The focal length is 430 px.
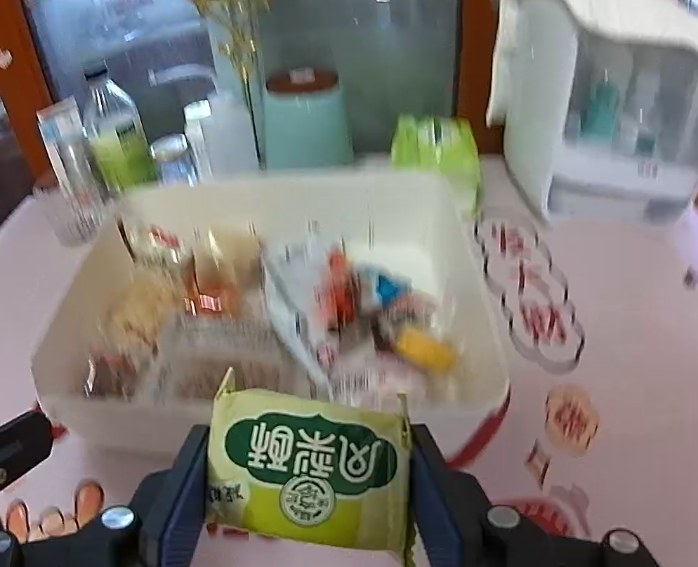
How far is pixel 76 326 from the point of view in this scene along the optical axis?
11.33 inches

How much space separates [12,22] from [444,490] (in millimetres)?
714

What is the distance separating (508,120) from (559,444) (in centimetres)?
39.7

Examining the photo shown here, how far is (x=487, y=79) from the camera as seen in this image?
1.709 ft

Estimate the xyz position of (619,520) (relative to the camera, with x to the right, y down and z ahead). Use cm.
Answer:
(20.3, 16.4, 23.1)

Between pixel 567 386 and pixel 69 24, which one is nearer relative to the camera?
pixel 567 386

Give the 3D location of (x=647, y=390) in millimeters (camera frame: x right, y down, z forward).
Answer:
(270, 87, 308)

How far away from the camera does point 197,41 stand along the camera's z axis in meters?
0.48

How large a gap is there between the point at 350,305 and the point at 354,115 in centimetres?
37.7

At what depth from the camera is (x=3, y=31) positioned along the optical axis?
15.19 inches

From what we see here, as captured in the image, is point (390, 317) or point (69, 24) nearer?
point (390, 317)

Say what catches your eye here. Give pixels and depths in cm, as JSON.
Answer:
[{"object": "white bin", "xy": [475, 288], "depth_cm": 28.3}, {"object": "green snack packet", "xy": [307, 471], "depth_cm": 9.6}]

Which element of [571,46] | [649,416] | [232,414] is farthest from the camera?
[571,46]

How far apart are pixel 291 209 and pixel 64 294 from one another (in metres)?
0.22

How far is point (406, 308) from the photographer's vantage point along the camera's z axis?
35.3 cm

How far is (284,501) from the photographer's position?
92 mm

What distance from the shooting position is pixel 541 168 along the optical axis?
1.411ft

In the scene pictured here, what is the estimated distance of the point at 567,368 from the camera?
12.96 inches
